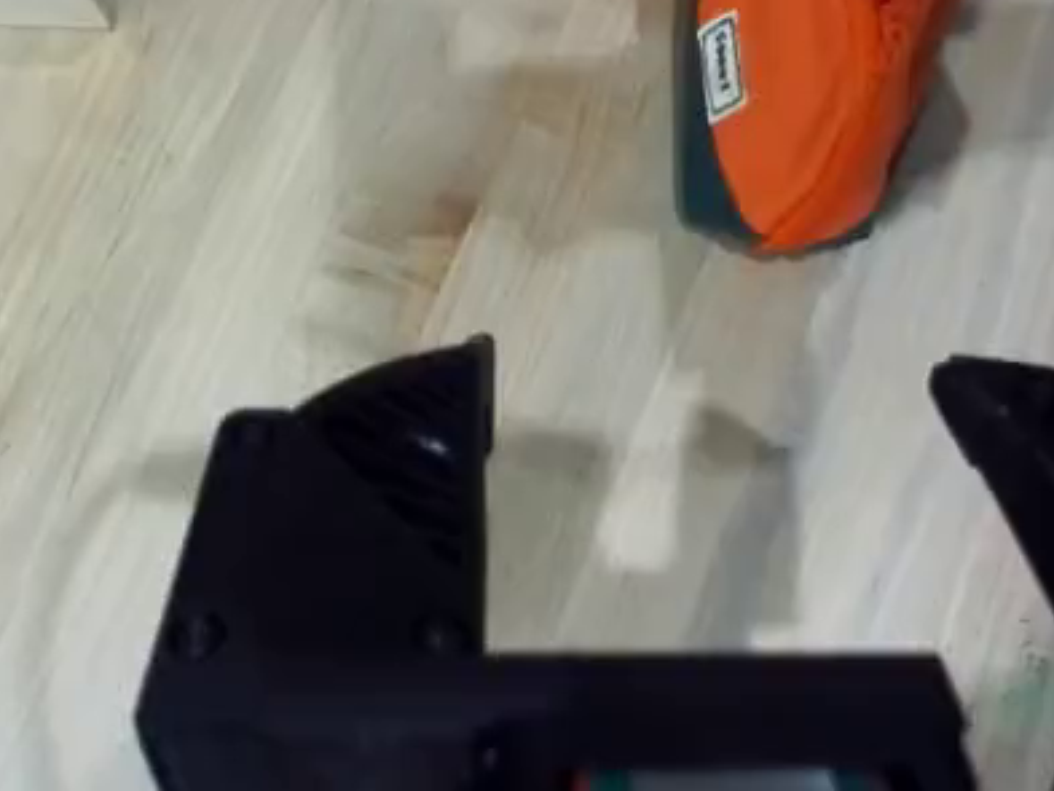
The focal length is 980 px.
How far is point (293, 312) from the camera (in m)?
0.375
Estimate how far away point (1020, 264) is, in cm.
40.6
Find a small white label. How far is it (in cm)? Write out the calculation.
Location: (722, 44)
Edge pixels: (716, 19), (728, 115)
Size in pixels = sqrt((728 - 716)^2 + (115 - 19)^2) = 97 px
True size ≈ 3.7 cm
Distance = focal length * true size / size in pixels = 980 * 3.7 / 97 = 37.4 cm
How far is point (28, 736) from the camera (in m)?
0.341
